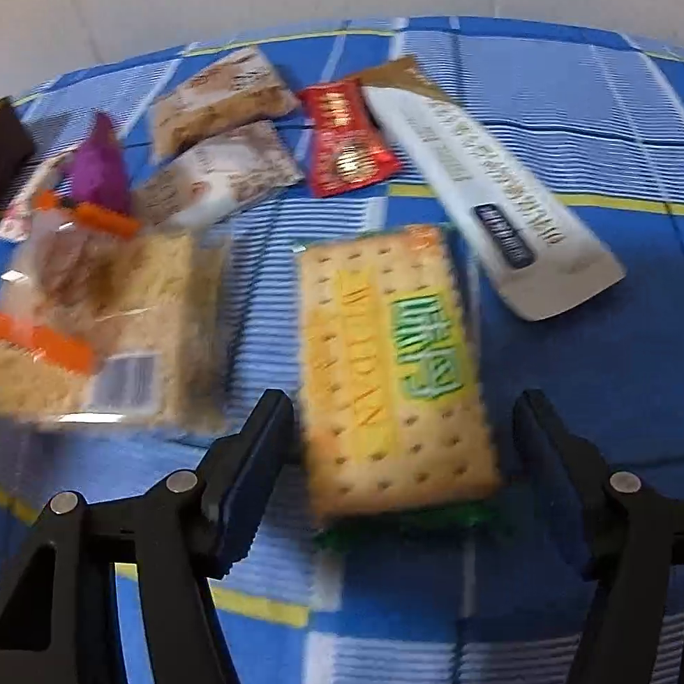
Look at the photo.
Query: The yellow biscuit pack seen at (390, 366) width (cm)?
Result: roughly 4.8 centimeters
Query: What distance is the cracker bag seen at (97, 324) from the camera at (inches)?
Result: roughly 4.3 inches
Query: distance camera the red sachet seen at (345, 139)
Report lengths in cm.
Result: roughly 17.5 centimeters
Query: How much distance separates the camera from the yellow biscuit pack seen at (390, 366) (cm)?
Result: roughly 11.3 centimeters
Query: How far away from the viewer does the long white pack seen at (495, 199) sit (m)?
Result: roughly 0.157 meters
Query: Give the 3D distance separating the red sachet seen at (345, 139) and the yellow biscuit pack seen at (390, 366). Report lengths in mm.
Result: roughly 106 millimeters
